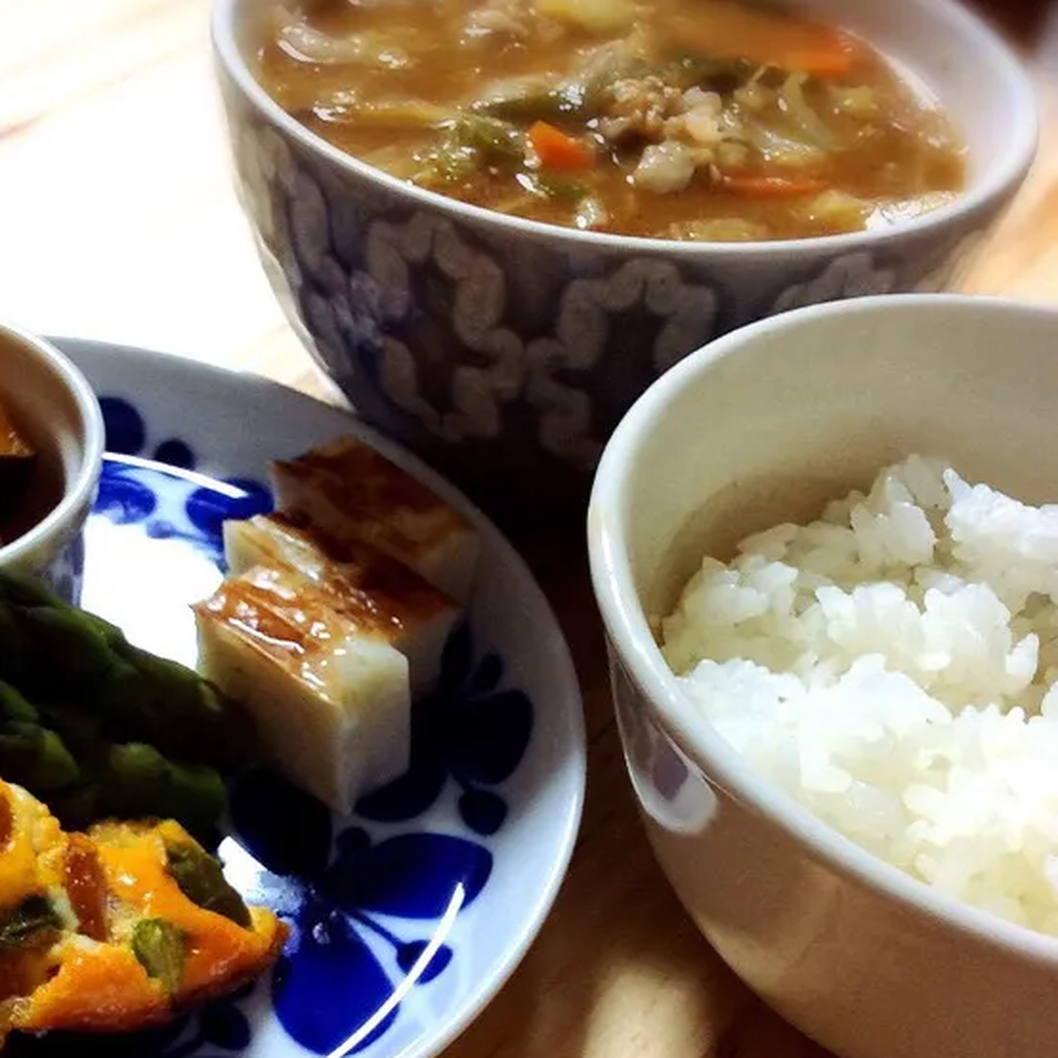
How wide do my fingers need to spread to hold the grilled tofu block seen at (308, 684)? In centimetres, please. 2.1 centimetres.
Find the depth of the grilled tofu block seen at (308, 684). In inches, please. 14.1 inches.
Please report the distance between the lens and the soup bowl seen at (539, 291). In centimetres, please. 36.1 centimetres.
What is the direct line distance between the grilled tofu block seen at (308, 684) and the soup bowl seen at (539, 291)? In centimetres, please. 6.5 centimetres.
